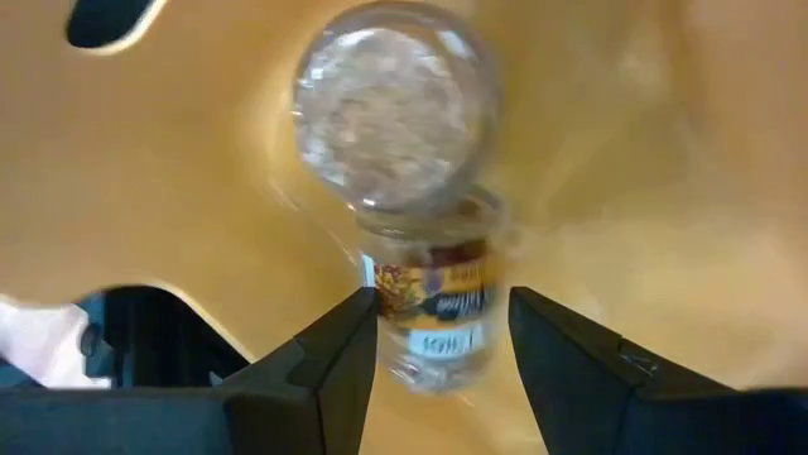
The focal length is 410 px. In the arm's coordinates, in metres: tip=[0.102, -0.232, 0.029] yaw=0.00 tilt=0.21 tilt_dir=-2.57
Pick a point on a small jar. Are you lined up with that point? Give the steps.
Small jar: pixel (429, 315)
Going straight down, the gripper lands at: (445, 302)
Error right in the picture ≈ -0.004 m
Error up in the picture ≈ -0.003 m
Picture right, in the arm's axes = (cos(yaw), sin(yaw)) = (cos(0.00), sin(0.00)) = (1.000, 0.000)
Picture up, in the arm's axes = (-sin(yaw), cos(yaw)) = (0.000, 1.000)
Move = error right * picture right + error up * picture up = -0.004 * (1.000, 0.000) + (-0.003) * (0.000, 1.000) = (-0.004, -0.003) m
Goal = tip + move = (0.102, -0.232) + (-0.004, -0.003) = (0.098, -0.235) m
Distance to move = sqrt((-0.004)^2 + (-0.003)^2) = 0.005 m
Lined up (within 0.02 m)? 0.005 < 0.02, so yes
